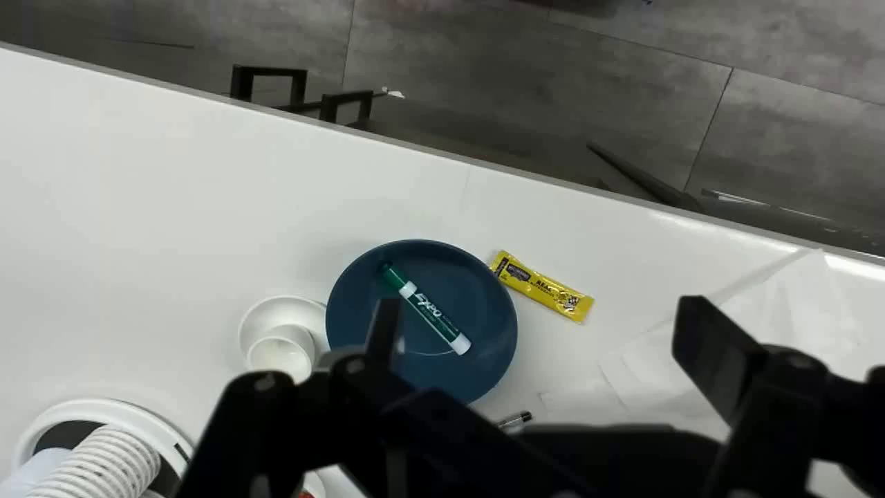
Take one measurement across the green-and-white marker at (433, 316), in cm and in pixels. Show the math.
Physical size: about 12.2 cm
Edge pixels: (385, 267), (467, 351)
Size in pixels = sqrt((467 - 385)^2 + (351 - 267)^2) = 117 px
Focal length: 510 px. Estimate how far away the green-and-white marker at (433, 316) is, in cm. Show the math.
Depth = focal length * physical size / size in pixels = 510 * 12.2 / 117 = 53.2 cm
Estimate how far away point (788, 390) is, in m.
0.099
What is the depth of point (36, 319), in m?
0.575
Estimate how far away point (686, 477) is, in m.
0.085
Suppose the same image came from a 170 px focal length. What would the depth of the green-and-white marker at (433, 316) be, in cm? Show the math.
Depth = focal length * physical size / size in pixels = 170 * 12.2 / 117 = 17.7 cm
